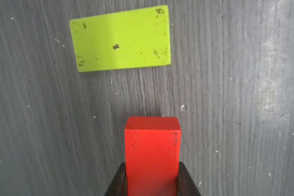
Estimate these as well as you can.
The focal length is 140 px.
The lone lime green block at x=121, y=38 length, in millimetres?
Answer: 58 millimetres
Along the viewing direction, how far away is the red block at x=151, y=156, in millimetres?
Answer: 77 millimetres
In this picture, how far from the camera is the lone lime green block at x=121, y=38, in millimetres?
Answer: 80 millimetres
